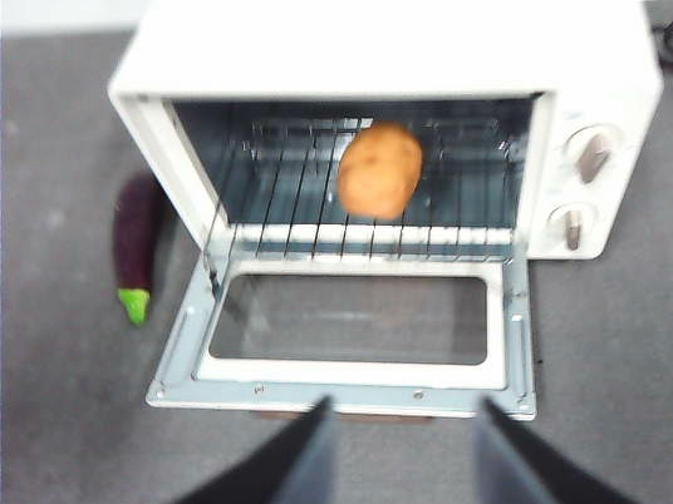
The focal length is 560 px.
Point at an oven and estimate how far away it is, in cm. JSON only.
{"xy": [397, 316], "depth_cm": 51.1}
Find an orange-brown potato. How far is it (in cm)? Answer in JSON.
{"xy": [381, 163], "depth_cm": 42.2}
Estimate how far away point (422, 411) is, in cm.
43.2
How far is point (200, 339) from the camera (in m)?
0.461
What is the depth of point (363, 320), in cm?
51.0
